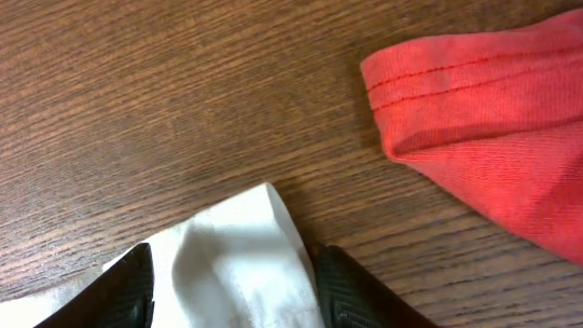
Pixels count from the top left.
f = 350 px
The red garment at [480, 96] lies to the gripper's right.
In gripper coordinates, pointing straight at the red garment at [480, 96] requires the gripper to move up.
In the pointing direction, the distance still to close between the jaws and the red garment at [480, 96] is 18 mm.
